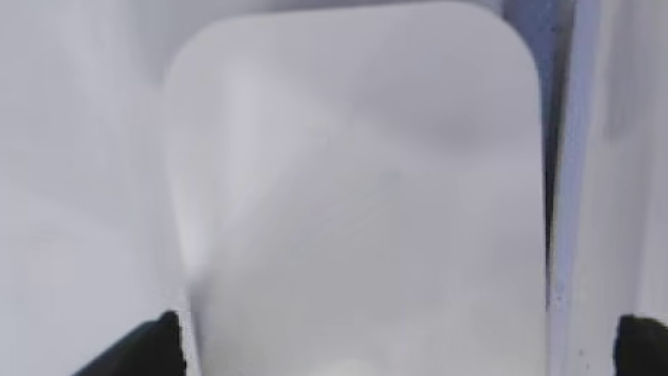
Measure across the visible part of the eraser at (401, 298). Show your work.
True size ≈ 6.2 cm
Edge pixels: (195, 306), (544, 293)
Size in pixels = √((544 − 195)² + (306 − 293)²) = 349 px
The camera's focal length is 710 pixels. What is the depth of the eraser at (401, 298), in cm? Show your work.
Depth = focal length × true size / size in pixels = 710 × 6.2 / 349 = 12.6 cm
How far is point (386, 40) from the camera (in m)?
0.112
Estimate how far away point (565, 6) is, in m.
0.137
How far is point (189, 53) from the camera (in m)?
0.113
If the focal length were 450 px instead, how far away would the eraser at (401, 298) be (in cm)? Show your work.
Depth = focal length × true size / size in pixels = 450 × 6.2 / 349 = 8.0 cm
